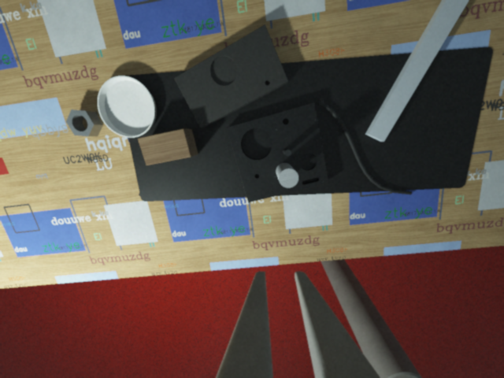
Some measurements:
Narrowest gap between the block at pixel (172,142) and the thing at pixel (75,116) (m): 0.079
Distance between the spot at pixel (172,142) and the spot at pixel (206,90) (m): 0.091
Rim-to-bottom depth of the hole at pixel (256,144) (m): 0.014
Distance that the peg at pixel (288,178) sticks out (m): 0.056
